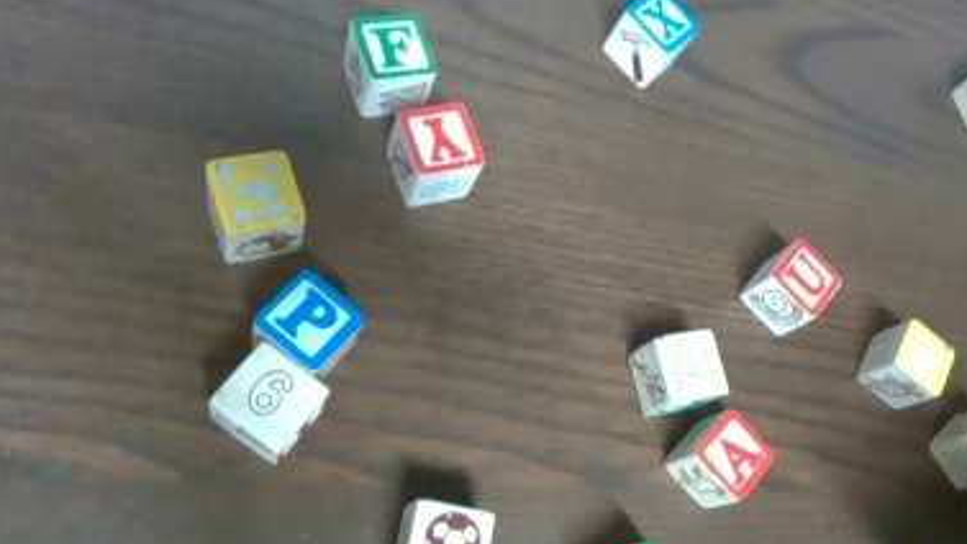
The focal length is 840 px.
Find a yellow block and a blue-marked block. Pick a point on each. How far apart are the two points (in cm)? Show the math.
Yellow block: pixel (252, 191), depth ~ 31.1 cm
Blue-marked block: pixel (311, 319), depth ~ 30.7 cm
Offset in the image plane ~ 5.4 cm
Depth offset = 31.1 - 30.7 = 0.4 cm
Total distance = sqrt(offset in the image plane**2 + depth offset**2) = sqrt(5.4**2 + 0.4**2) = 5.4 cm
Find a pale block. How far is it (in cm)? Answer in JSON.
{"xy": [447, 532], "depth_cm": 30.5}
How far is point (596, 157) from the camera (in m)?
0.409
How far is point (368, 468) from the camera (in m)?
0.330
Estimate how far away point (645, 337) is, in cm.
39.2
